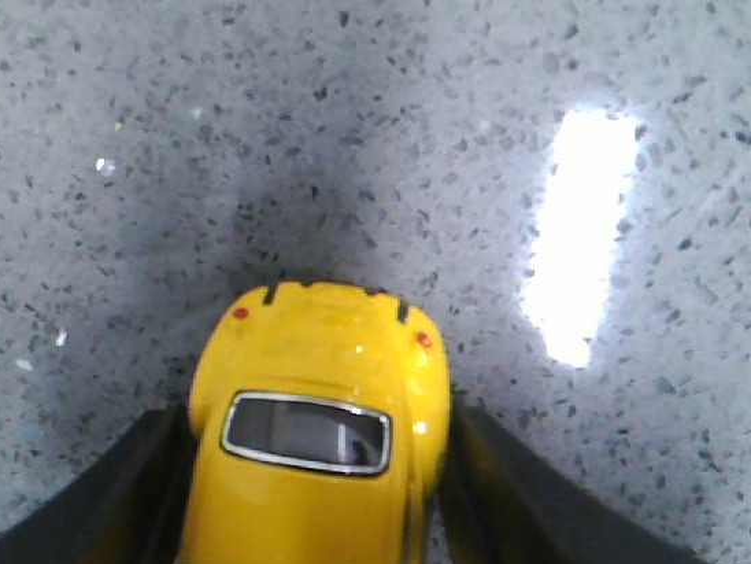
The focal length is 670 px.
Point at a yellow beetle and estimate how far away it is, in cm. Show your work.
Position in the image: (319, 397)
Endpoints: (196, 465), (435, 484)
Apparent size = sqrt((435 - 196)^2 + (484 - 465)^2) = 240 px
Physical size ≈ 3.9 cm
Depth = focal length * physical size / apparent size = 670 * 3.9 / 240 = 10.9 cm
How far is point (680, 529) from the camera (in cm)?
12.6
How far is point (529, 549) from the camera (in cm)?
8.3
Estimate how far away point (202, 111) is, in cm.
13.0
